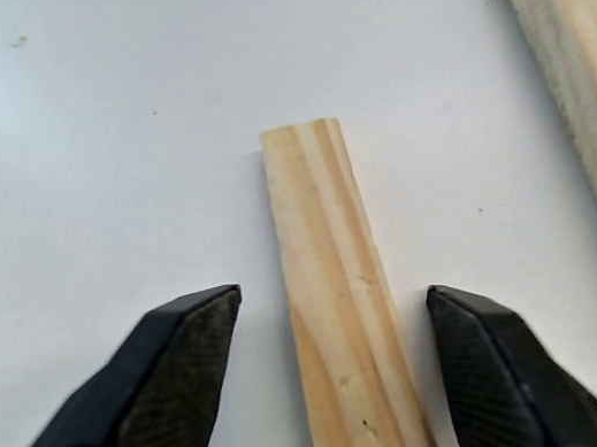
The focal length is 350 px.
<question>Could you estimate how far the surface at 509,383 is from the camera? Measure in millimetres. Digits only.</question>
<answer>54</answer>
<question>Depth to the surface at 510,105, please. Measure in millimetres. Digits only.</question>
<answer>122</answer>
<question>Looking at this photo, what's the depth of the surface at 550,249? Measure in millimetres. Digits only.</question>
<answer>98</answer>
<question>Looking at this photo, what's the depth of the surface at 244,387? Measure in millimetres. Digits only.</question>
<answer>94</answer>
<question>i need the depth for the surface at 230,172
Measure in millimetres. Digits only.</question>
<answer>126</answer>
<question>200 mm: is the surface at 382,356 farther than that from the camera?</question>
<answer>No</answer>
<question>If I drew a straight line from the surface at 509,383 to the surface at 550,249, how long would it be? Measure in millimetres. Digits only.</question>
<answer>63</answer>
<question>I'd like the distance from the camera to the surface at 465,266. Measure in millimetres. Digits only.</question>
<answer>101</answer>
